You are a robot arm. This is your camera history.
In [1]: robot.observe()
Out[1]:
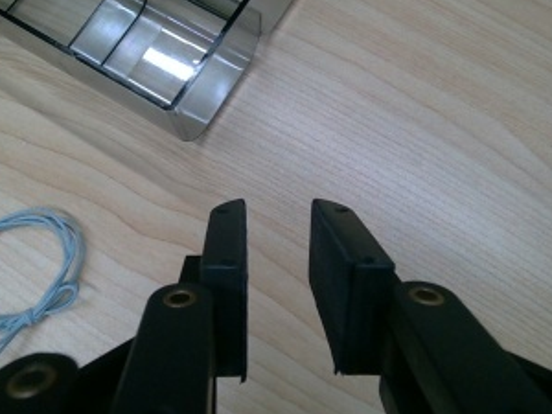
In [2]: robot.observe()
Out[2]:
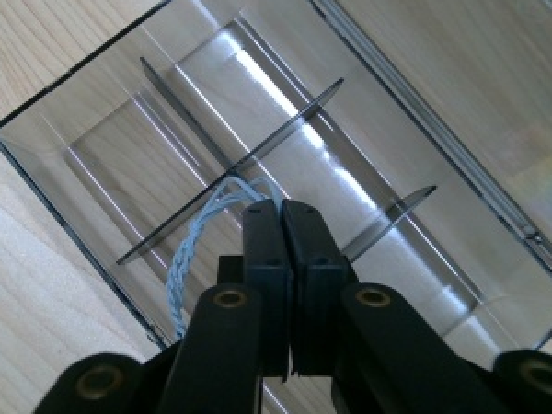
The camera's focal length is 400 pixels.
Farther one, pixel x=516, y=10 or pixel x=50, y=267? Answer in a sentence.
Between pixel x=516, y=10 and pixel x=50, y=267, the one lying at greater depth is pixel x=516, y=10.
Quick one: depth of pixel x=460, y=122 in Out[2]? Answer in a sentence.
Relative to the camera, pixel x=460, y=122 in Out[2] sits at a depth of 20.3 cm.
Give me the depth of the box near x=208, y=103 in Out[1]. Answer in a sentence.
The distance between the lens and the box near x=208, y=103 in Out[1] is 16.5 cm.
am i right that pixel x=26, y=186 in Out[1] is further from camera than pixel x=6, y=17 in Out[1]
Yep
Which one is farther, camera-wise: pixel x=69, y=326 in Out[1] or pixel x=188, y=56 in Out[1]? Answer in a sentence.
Of pixel x=69, y=326 in Out[1] and pixel x=188, y=56 in Out[1], the more distant from the viewpoint is pixel x=188, y=56 in Out[1].
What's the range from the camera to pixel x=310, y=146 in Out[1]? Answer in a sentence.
The estimated depth of pixel x=310, y=146 in Out[1] from the camera is 18.2 cm.
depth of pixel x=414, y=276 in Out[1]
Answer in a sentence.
The camera's distance to pixel x=414, y=276 in Out[1] comes out to 17.2 cm.
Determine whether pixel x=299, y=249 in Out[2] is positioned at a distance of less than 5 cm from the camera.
Nope
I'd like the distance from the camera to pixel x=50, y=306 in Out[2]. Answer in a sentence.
Relative to the camera, pixel x=50, y=306 in Out[2] sits at a depth of 16.9 cm.
